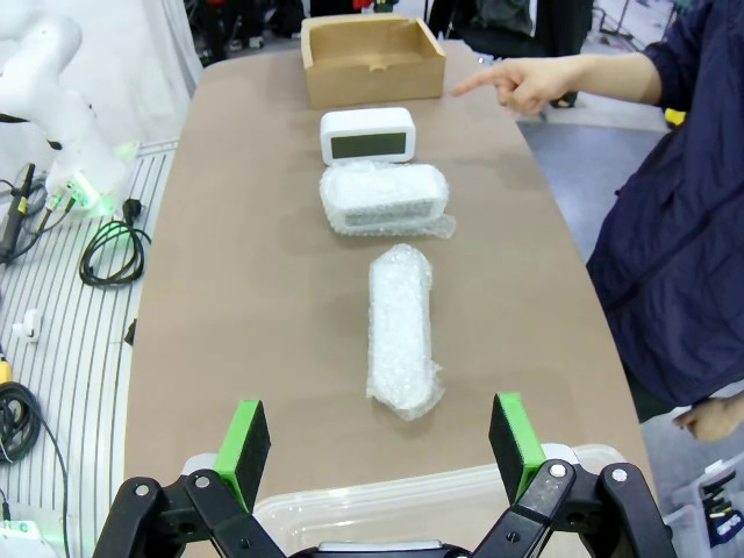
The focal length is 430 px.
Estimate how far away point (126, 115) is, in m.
1.704
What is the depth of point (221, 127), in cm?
69.0
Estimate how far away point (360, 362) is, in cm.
46.4
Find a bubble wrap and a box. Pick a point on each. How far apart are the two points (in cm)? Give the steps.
Bubble wrap: pixel (401, 380), depth ≈ 36.9 cm
Box: pixel (453, 506), depth ≈ 38.2 cm
Offset across the image ≈ 14.8 cm
Depth offset = 38.2 - 36.9 = 1.3 cm
Straight-line distance = √(offset across the image² + depth offset²) = √(14.8² + 1.3²) = 14.9 cm
